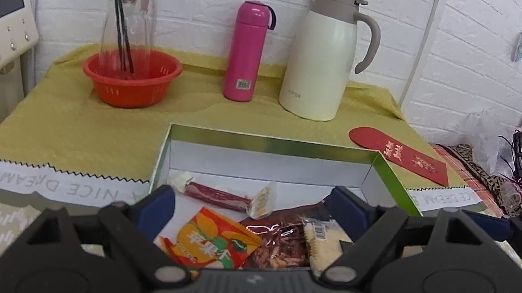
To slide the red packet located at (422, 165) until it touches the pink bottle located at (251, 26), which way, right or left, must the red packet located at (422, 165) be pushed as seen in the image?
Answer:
Left
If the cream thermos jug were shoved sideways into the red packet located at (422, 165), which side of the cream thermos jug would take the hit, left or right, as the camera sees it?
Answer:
Right
